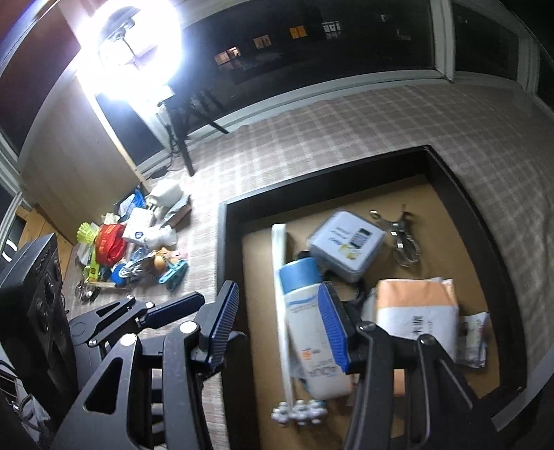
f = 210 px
| the spot at pixel (276, 279) rearward offset from the sunscreen bottle at pixel (313, 329) | 6 centimeters |
| farther from lens, the spot at pixel (289, 247) or the spot at pixel (324, 383) | the spot at pixel (289, 247) |
| the spot at pixel (369, 169) distance from viewpoint | 26 centimeters |
| distance the spot at pixel (324, 383) to the sunscreen bottle at pixel (313, 329) | 5 centimeters |
| the spot at pixel (438, 146) distance from lens | 28 centimeters |
